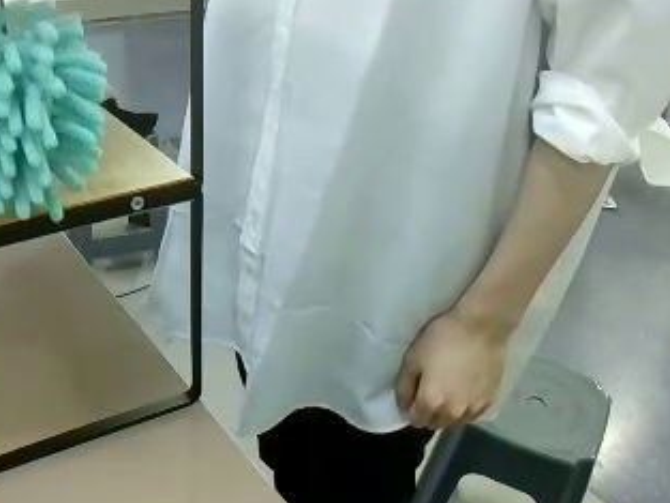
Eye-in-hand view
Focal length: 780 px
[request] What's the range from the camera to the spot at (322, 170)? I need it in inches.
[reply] The camera is 23.7in from the spot at (322, 170).
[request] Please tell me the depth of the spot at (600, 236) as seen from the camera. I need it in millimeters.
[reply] The depth is 2848mm.
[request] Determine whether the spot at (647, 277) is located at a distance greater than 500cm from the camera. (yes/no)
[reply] No
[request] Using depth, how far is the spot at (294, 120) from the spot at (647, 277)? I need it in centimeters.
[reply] I get 231.8cm.
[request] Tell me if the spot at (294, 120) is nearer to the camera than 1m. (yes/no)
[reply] Yes
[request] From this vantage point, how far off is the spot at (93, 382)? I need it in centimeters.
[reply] About 51.3cm.
